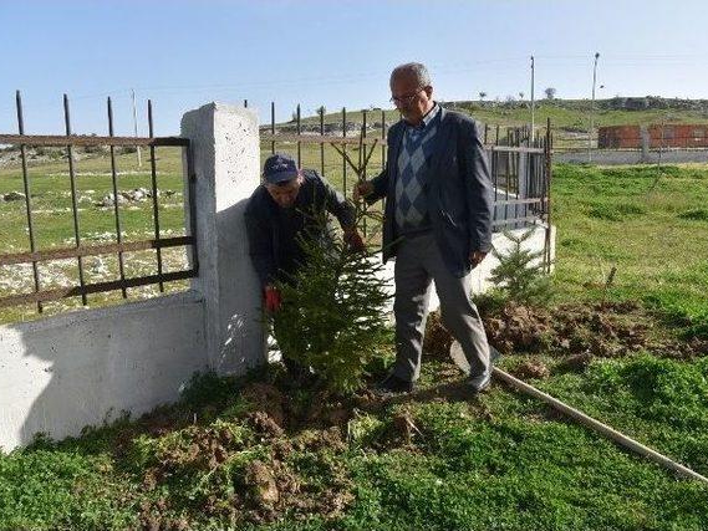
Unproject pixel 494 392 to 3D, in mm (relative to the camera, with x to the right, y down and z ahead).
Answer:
(1075, 970, 4846)

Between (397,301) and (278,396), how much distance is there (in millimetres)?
1118

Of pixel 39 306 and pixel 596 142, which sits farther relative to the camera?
pixel 596 142

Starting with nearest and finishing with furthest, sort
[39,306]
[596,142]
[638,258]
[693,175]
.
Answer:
1. [39,306]
2. [638,258]
3. [693,175]
4. [596,142]

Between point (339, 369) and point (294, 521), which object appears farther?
point (339, 369)

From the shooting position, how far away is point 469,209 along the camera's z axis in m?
4.30

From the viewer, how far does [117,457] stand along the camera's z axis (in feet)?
13.3

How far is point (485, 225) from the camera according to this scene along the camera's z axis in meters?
4.29

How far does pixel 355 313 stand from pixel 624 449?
6.39 feet

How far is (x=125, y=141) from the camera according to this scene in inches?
172

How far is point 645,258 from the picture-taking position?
1106cm

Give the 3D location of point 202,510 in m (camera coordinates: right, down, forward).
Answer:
(-0.83, 1.33, 3.49)

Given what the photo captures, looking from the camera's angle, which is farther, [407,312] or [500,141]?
[500,141]

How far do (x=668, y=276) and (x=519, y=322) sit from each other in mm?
4427

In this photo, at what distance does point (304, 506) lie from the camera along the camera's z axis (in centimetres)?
348

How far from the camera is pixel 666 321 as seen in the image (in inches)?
264

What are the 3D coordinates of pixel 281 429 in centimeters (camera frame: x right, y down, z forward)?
(-47, 107, 415)

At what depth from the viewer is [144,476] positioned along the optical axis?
147 inches

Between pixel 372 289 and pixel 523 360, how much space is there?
1949 millimetres

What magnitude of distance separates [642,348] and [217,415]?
395cm

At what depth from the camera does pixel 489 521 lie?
3.32 metres

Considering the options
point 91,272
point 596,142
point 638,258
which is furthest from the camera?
point 596,142

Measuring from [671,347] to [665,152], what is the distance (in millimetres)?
43220
